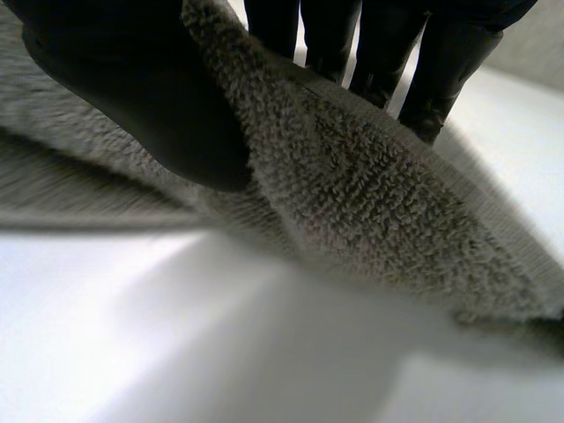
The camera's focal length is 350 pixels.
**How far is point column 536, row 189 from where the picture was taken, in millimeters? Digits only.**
239

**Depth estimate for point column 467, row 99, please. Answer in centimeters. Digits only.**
38.9

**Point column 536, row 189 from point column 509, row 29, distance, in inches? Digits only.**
16.3

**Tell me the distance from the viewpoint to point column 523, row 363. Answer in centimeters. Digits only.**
12.4

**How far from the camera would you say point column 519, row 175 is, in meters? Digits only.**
0.251

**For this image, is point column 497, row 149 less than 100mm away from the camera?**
No

